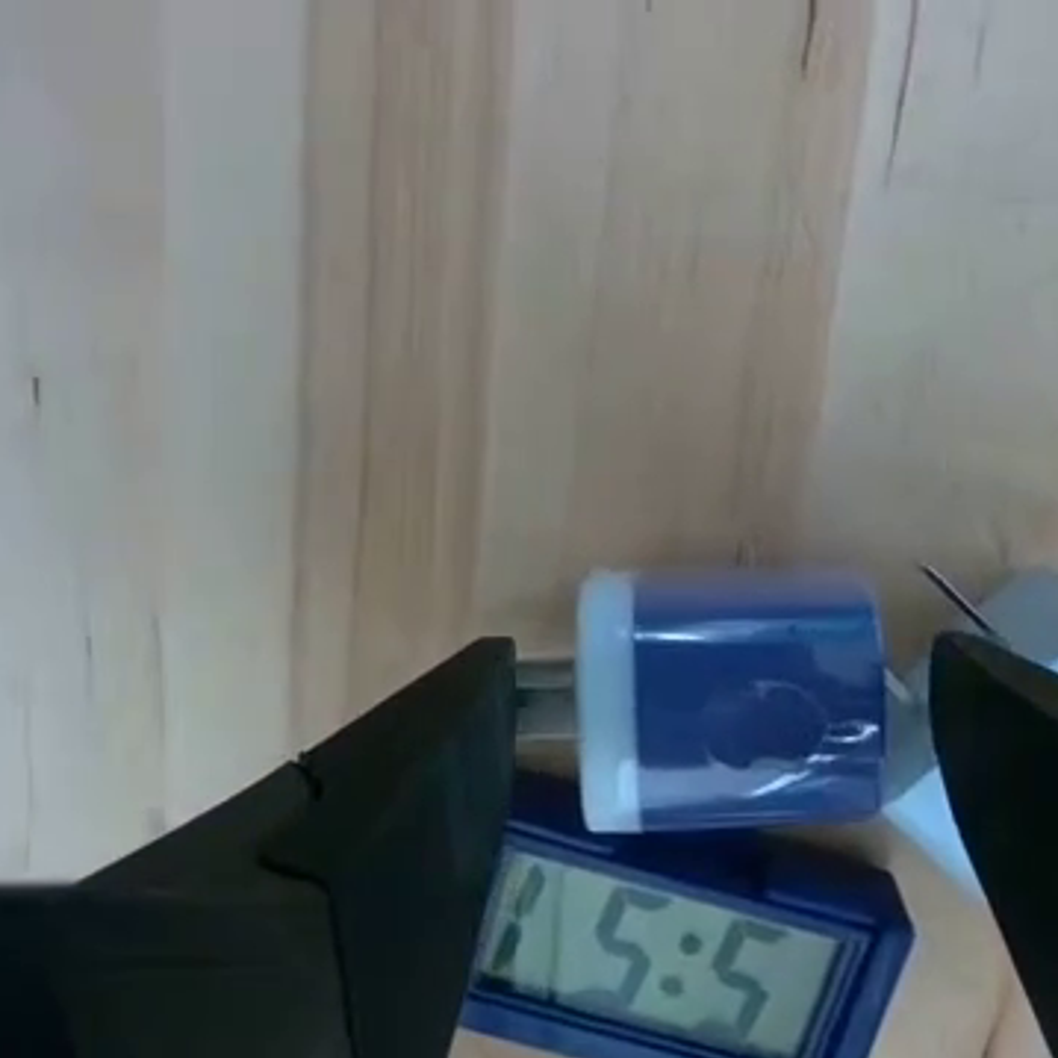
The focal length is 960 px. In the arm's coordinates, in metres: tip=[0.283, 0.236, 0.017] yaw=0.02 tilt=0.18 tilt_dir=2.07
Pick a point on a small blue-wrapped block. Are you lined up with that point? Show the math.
Small blue-wrapped block: at (732, 708)
Where the gripper would land: (744, 684)
Error right in the picture ≈ -0.001 m
Error up in the picture ≈ -0.003 m
Picture right, in the arm's axes = (cos(yaw), sin(yaw)) = (cos(0.02), sin(0.02)) = (1.000, 0.020)
Picture up, in the arm's axes = (-sin(yaw), cos(yaw)) = (-0.020, 1.000)
Move = error right · picture right + error up · picture up = -0.001 · (1.000, 0.020) + (-0.003) · (-0.020, 1.000) = (-0.001, -0.003) m
Target = tip + move = (0.283, 0.236) + (-0.001, -0.003) = (0.282, 0.233) m
Distance to move = √((-0.001)² + (-0.003)²) = 0.003 m
Lined up (within 0.02 m)? 0.003 < 0.02, so yes
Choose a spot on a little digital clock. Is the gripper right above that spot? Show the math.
Little digital clock: at (658, 944)
Where the gripper would land: (744, 684)
Error right in the picture ≈ -0.011 m
Error up in the picture ≈ -0.042 m
Picture right, in the arm's axes = (cos(yaw), sin(yaw)) = (cos(0.02), sin(0.02)) = (1.000, 0.020)
Picture up, in the arm's axes = (-sin(yaw), cos(yaw)) = (-0.020, 1.000)
Move = error right · picture right + error up · picture up = -0.011 · (1.000, 0.020) + (-0.042) · (-0.020, 1.000) = (-0.010, -0.042) m
Target = tip + move = (0.283, 0.236) + (-0.010, -0.042) = (0.273, 0.194) m
Distance to move = √((-0.010)² + (-0.042)²) = 0.043 m
Lined up (within 0.02 m)? 0.043 ≥ 0.02, so no
